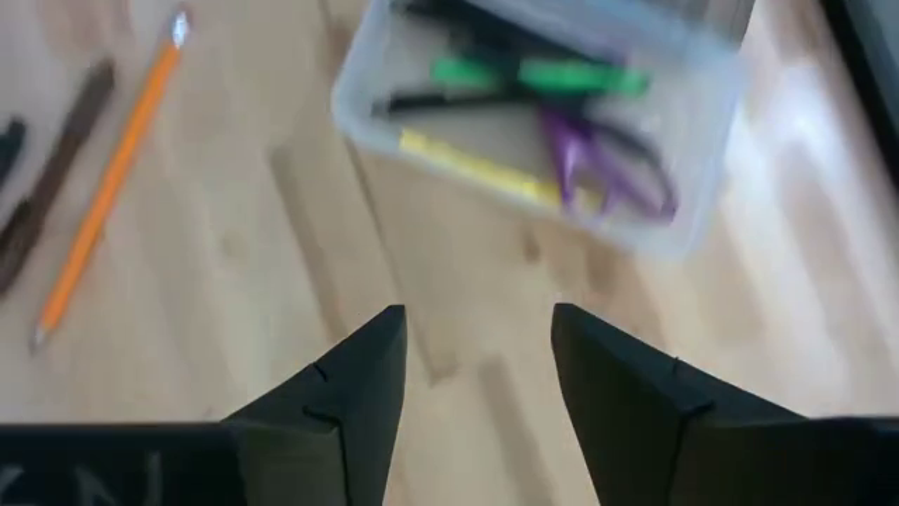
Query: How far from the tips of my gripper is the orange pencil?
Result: Around 25.9 centimeters.
